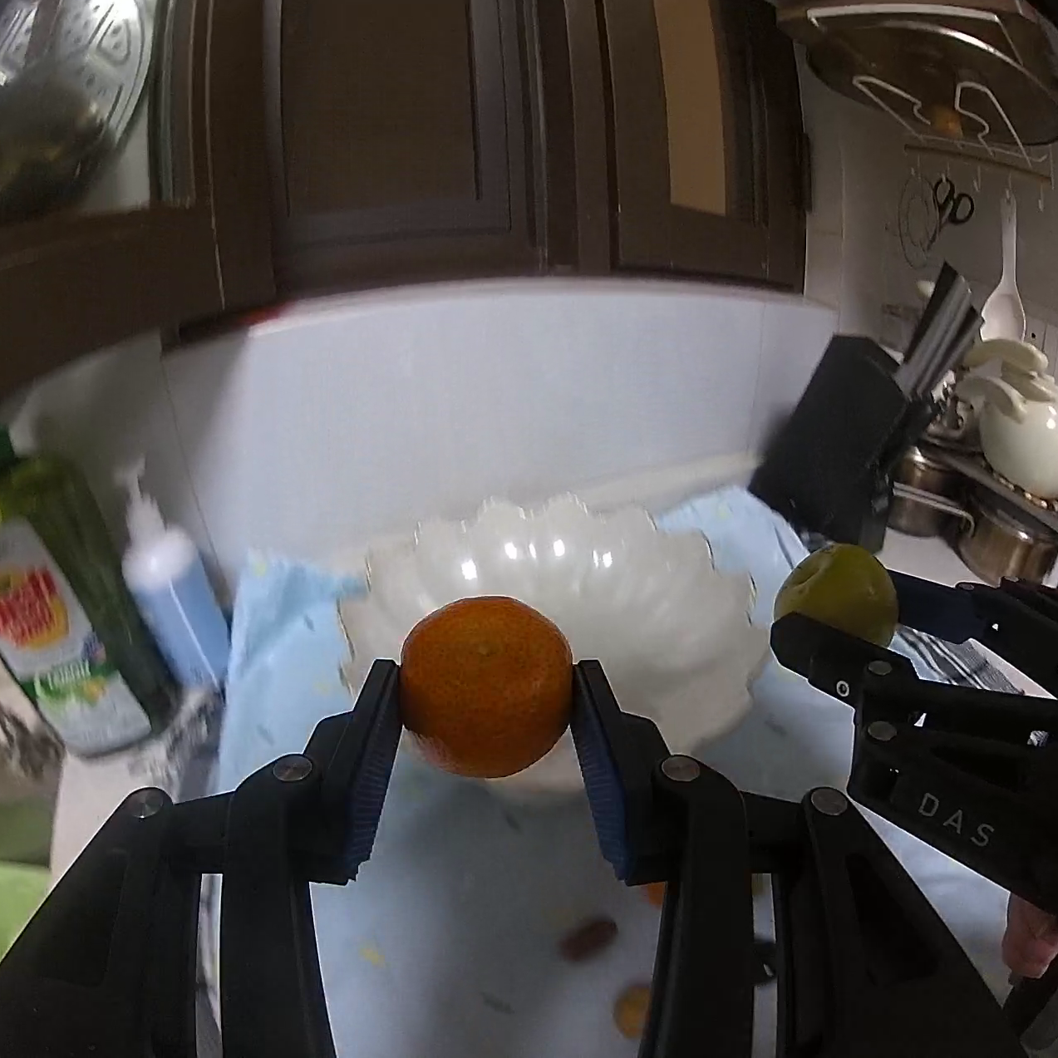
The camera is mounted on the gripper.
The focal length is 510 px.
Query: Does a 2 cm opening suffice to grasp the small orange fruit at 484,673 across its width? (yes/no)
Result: No
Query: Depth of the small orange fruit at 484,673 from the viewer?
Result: 10.6 cm
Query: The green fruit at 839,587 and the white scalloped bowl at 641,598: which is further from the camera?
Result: The white scalloped bowl
